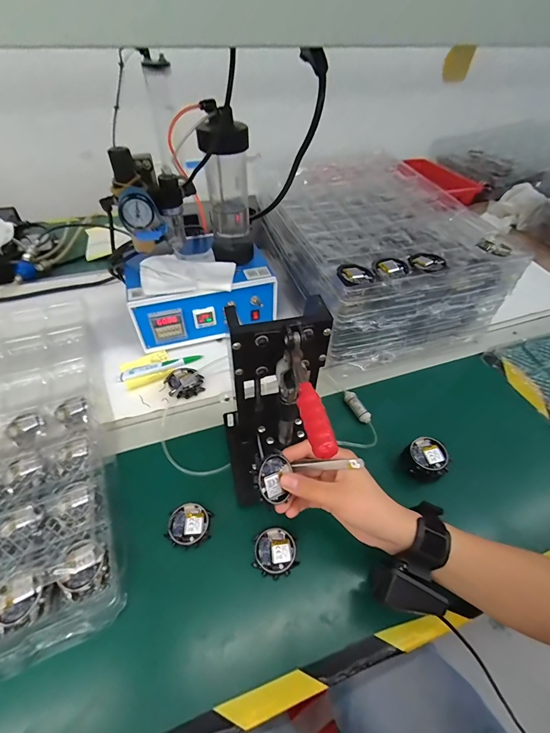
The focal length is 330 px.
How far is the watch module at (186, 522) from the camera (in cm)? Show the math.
Edge pixels: (167, 525), (210, 525)
Physical size: about 5.0 cm
Apparent size = 210 - 167 = 43 px
Distance = focal length * physical size / apparent size = 330 * 5.0 / 43 = 38.4 cm
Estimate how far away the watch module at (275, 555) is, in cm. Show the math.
Edge pixels: (275, 526), (275, 577)
Physical size: about 5.7 cm
Apparent size = 577 - 526 = 51 px
Distance = focal length * physical size / apparent size = 330 * 5.7 / 51 = 36.9 cm
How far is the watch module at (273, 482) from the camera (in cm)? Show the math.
Edge pixels: (280, 452), (273, 505)
Physical size: about 5.1 cm
Apparent size = sqrt((280 - 273)^2 + (505 - 452)^2) = 53 px
Distance = focal length * physical size / apparent size = 330 * 5.1 / 53 = 31.8 cm
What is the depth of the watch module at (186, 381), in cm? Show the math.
Edge pixels: (163, 382), (203, 382)
Physical size: about 6.1 cm
Apparent size = 203 - 163 = 40 px
Distance = focal length * physical size / apparent size = 330 * 6.1 / 40 = 50.3 cm
